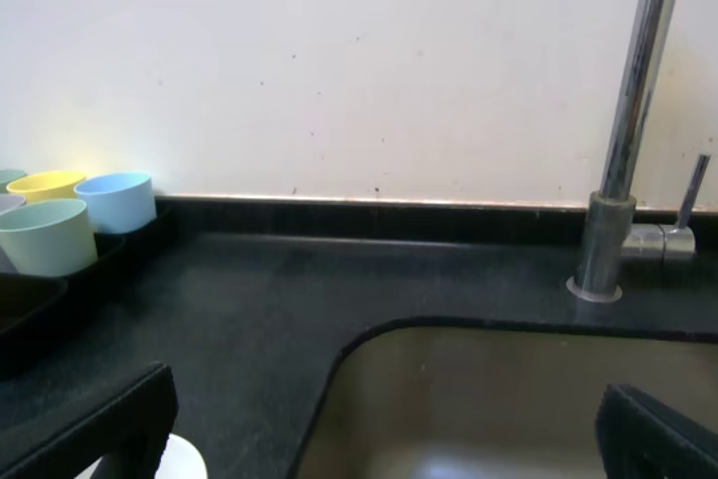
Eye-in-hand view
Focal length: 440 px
Does shifting the gripper rightward move it toward the faucet?
1: No 2: Yes

2

With fingertips that can travel 59 centimetres in a straight line, would the gripper fail to reach the pale green cup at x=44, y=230?
1: No 2: Yes

1

would the gripper's fingertips end up beyond the faucet after going 60 centimetres forward?
1: No 2: Yes

2

